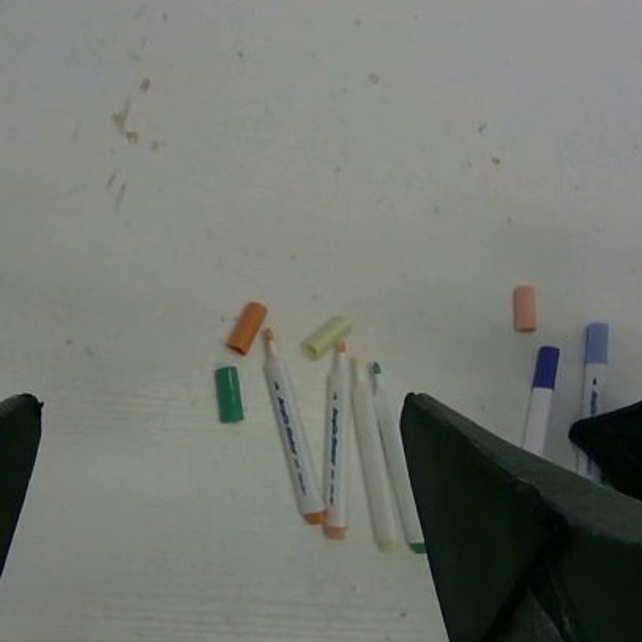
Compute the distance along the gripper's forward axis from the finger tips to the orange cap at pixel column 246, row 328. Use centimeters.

I'd say 14.5 cm.

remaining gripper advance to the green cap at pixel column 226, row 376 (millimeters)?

Around 120 mm forward.

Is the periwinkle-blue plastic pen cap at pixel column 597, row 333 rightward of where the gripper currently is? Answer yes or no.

Yes.

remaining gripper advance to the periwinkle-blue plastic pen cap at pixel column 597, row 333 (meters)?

0.189 m more.

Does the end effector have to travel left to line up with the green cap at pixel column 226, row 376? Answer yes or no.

Yes.

